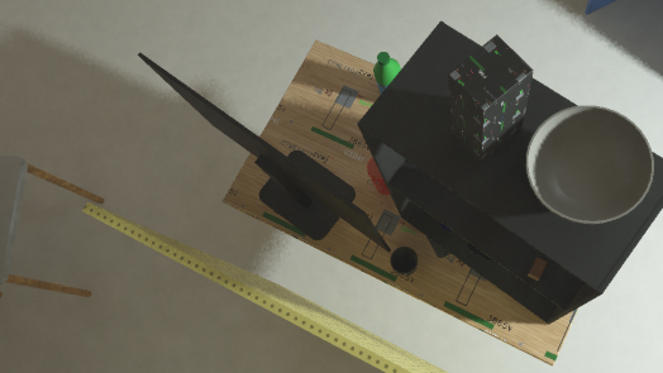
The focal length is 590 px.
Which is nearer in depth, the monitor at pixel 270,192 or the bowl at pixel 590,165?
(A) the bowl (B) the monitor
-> A
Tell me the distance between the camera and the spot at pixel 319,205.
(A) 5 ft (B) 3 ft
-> A
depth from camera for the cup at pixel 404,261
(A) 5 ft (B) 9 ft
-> A
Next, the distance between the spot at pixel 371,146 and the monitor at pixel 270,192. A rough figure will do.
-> 2 ft
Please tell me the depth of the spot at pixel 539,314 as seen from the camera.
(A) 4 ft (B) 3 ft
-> A
